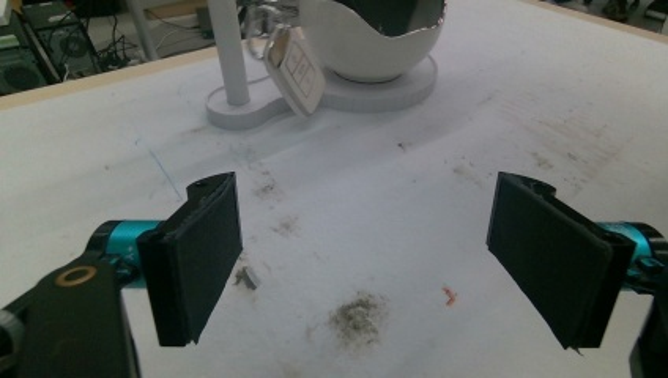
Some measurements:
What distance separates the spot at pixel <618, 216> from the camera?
about 23.7 centimeters
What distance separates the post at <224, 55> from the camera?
about 27.1 centimeters
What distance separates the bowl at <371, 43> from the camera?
about 28.0 centimeters
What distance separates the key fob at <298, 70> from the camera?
about 28.0 centimeters
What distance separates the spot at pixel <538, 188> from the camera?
about 9.1 centimeters
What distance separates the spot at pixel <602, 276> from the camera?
about 6.6 centimeters
